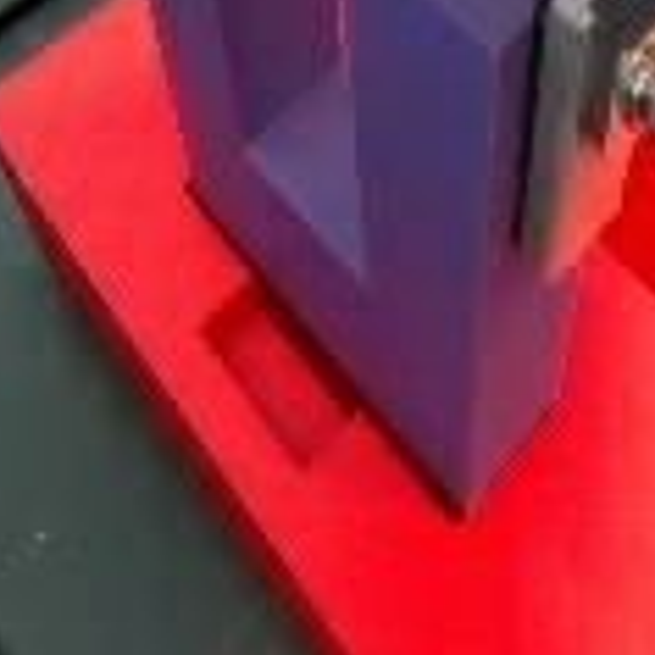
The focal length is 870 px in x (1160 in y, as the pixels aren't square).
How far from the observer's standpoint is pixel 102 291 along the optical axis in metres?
0.225

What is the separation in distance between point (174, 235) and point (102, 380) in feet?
0.210

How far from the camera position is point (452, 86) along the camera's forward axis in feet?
0.393

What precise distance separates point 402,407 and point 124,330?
0.075m

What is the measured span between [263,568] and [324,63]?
95 mm

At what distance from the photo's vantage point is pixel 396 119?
0.136 m

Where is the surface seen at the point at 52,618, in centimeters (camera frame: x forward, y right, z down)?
(24.6, -7.4, 6.0)

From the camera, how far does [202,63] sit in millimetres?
192

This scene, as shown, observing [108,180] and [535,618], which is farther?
[108,180]

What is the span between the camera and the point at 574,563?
179mm

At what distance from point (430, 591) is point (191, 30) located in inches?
4.02

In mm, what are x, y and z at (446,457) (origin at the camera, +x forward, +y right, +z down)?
(179, 25, 20)

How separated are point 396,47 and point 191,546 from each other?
15.4 cm

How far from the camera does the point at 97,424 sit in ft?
0.893

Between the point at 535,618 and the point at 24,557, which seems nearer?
the point at 535,618

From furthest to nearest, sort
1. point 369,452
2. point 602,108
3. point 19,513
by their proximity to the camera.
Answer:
point 19,513 → point 369,452 → point 602,108

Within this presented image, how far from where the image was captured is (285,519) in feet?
0.631

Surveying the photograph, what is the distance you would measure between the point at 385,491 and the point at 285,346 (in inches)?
1.82

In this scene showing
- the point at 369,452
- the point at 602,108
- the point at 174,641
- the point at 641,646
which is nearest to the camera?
the point at 602,108

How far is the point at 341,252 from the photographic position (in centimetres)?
18.1

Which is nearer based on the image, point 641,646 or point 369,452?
point 641,646

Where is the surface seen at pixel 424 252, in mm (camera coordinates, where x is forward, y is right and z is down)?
(148, 17, -10)

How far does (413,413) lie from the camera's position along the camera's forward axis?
0.183 m
